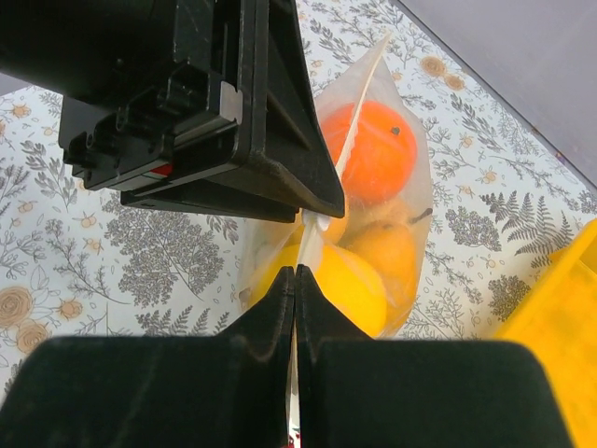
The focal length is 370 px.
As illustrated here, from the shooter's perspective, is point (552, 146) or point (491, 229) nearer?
point (491, 229)

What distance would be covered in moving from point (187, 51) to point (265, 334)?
0.067 meters

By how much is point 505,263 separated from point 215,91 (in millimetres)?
434

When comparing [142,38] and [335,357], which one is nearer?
[335,357]

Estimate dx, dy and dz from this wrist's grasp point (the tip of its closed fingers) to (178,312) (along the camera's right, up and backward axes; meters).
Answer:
(-0.119, -0.065, -0.216)

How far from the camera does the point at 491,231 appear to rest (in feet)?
1.446

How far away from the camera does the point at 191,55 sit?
0.277 feet

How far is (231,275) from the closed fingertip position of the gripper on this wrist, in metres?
0.248

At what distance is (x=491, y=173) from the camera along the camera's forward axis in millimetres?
476

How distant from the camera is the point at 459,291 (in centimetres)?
40.5

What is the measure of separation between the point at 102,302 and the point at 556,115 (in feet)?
2.023

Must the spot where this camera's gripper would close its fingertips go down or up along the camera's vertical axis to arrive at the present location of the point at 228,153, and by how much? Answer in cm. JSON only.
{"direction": "up", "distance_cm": 3.8}

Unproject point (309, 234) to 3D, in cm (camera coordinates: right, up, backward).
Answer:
(0.5, -0.3, -16.6)

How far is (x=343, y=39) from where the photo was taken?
546 millimetres

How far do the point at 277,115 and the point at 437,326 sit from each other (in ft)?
1.094

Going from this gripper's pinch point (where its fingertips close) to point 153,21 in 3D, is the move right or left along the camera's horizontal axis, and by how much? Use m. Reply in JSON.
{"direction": "left", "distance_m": 0.034}

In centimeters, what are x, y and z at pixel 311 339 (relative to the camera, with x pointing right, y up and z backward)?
(0.3, -2.3, -7.7)

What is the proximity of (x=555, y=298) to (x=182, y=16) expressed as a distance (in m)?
0.474

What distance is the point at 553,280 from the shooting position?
1.162ft

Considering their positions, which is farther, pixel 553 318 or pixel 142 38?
pixel 553 318

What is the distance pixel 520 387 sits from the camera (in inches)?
1.22

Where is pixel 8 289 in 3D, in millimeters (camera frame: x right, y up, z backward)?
(-285, -61, -356)

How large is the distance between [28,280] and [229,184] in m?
0.355

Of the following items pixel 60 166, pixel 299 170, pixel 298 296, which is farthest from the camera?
pixel 60 166

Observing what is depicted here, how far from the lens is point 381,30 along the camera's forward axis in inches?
22.16

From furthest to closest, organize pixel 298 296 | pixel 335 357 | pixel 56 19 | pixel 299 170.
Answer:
pixel 299 170, pixel 298 296, pixel 56 19, pixel 335 357

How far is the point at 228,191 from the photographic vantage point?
151mm
